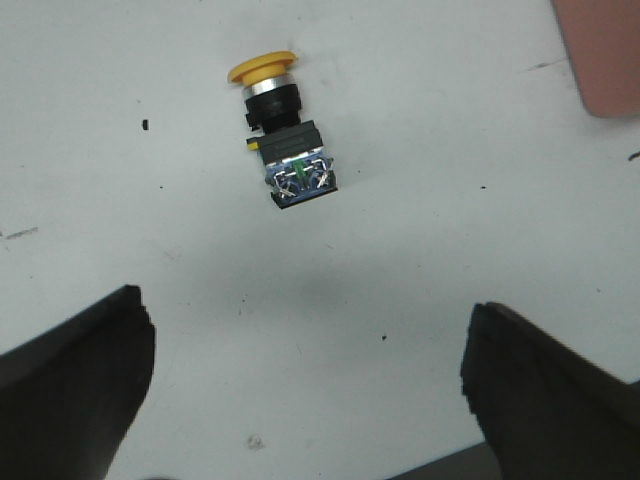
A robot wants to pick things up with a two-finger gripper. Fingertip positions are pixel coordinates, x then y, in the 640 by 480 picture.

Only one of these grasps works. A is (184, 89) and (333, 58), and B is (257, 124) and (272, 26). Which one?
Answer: A

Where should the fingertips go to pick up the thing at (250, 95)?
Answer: [[228, 156], [328, 119]]

